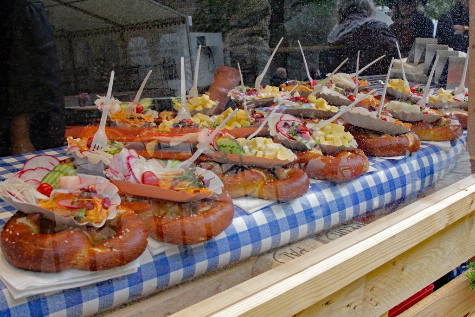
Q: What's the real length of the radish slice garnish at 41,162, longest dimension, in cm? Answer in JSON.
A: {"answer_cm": 5.4}
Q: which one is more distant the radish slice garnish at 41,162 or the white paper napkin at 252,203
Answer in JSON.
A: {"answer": "white paper napkin"}
